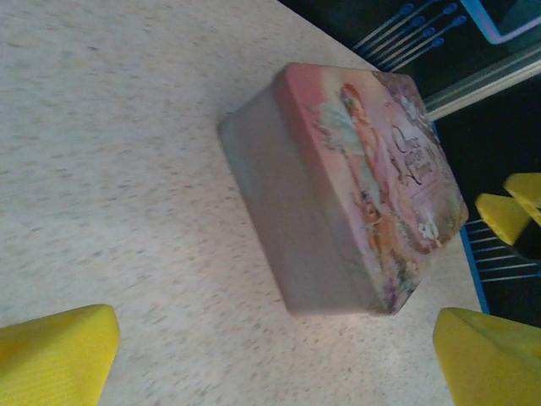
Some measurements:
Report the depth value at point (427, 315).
Around 42.0 centimeters.
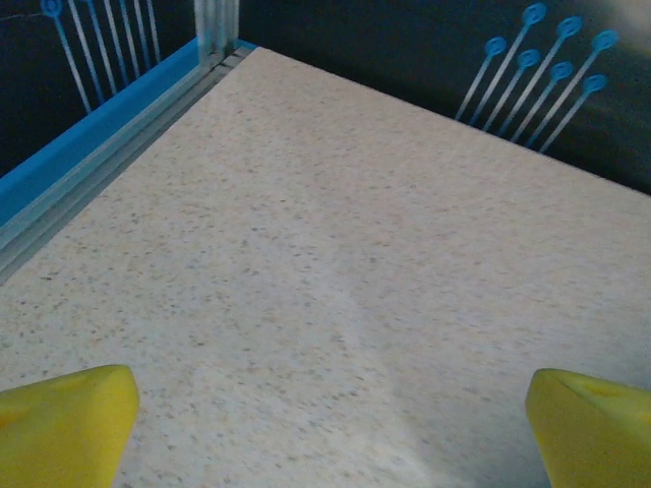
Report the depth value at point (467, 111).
Around 48.1 centimeters.
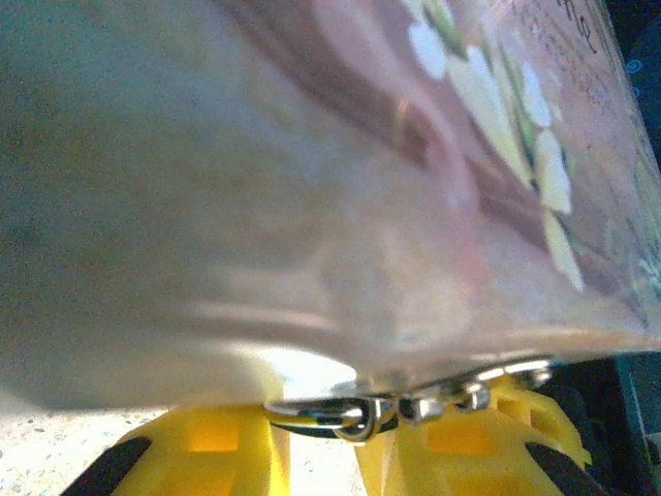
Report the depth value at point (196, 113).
Around 3.5 centimeters.
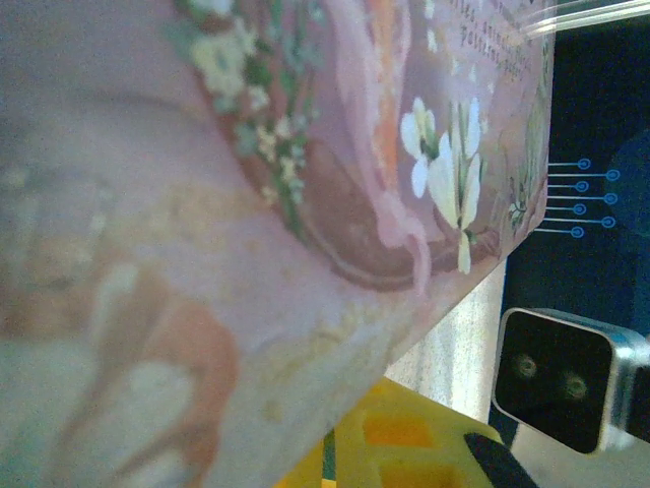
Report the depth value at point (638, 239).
Around 57.6 centimeters.
